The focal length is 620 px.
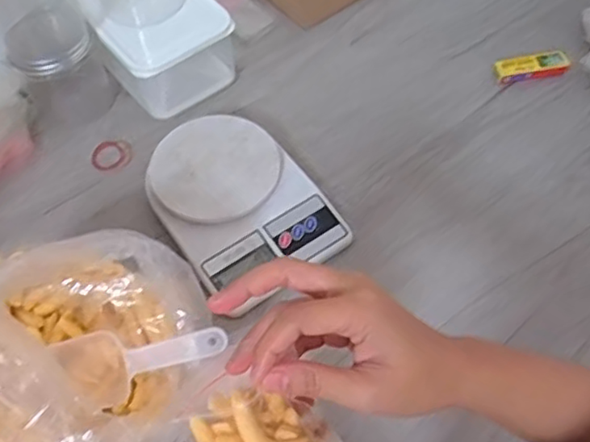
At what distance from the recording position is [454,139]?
2.329ft

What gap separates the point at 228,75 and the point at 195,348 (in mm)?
418

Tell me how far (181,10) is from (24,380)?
464mm

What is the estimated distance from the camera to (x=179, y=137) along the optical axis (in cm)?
66.6

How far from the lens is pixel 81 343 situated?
469 mm

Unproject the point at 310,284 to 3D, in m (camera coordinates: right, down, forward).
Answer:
(0.008, 0.033, 0.319)

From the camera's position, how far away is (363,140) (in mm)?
722

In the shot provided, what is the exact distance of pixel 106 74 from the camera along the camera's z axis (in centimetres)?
75.0

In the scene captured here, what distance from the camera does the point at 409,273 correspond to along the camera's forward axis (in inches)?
24.06

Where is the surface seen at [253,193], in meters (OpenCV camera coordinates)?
(-0.042, -0.029, 0.632)

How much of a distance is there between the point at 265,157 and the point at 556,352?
0.343m

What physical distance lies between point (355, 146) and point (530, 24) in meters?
0.291

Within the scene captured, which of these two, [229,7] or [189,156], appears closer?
[189,156]

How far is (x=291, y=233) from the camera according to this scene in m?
0.618

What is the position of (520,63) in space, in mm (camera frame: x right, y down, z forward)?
(267, -187, 731)

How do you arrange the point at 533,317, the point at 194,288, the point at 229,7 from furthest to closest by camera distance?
1. the point at 229,7
2. the point at 533,317
3. the point at 194,288

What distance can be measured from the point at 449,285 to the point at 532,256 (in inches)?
3.61

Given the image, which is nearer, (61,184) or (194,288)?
(194,288)

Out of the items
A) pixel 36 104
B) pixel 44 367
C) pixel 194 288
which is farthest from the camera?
pixel 36 104

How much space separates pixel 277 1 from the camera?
82.8 cm

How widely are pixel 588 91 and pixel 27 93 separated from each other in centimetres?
65.2

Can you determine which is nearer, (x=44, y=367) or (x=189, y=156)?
(x=44, y=367)

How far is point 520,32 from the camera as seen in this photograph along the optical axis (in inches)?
31.34
